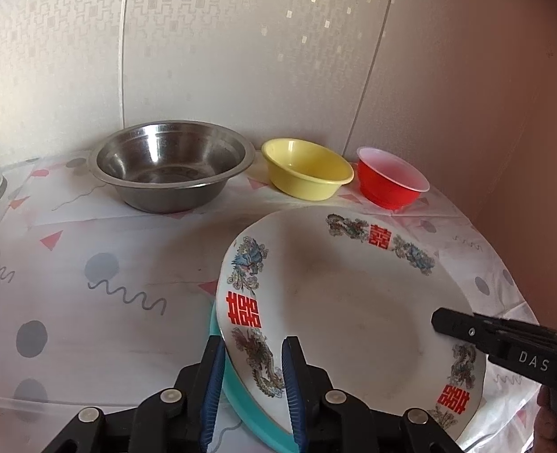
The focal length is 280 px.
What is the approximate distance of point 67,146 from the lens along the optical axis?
317 mm

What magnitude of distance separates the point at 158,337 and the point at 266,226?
107mm

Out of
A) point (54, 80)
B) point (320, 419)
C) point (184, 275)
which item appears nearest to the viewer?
point (320, 419)

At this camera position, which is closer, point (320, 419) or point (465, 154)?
point (320, 419)

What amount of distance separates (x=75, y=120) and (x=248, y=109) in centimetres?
26.6

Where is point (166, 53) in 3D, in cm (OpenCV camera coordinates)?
(-14.4, -24.7, 30.1)

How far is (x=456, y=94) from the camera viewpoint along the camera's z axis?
0.486 meters

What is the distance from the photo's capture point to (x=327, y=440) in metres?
0.057

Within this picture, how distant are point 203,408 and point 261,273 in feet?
0.365

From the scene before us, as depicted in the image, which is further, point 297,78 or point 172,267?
point 297,78

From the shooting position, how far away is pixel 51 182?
260 millimetres

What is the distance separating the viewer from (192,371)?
0.272ft

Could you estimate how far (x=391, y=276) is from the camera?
216 millimetres

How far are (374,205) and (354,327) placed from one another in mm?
222

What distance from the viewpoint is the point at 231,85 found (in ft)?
1.208

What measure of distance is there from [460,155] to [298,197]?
59.1cm

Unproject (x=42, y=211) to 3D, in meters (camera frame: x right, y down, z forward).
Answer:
(-0.255, -0.030, 0.219)

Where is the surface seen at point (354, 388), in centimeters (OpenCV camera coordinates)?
(5.1, 10.0, 14.8)

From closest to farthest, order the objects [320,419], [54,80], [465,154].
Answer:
[320,419], [54,80], [465,154]

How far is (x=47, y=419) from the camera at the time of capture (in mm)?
88

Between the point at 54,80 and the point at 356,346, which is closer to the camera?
the point at 356,346

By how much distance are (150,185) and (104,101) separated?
0.770ft

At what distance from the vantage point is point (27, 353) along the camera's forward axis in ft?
0.372
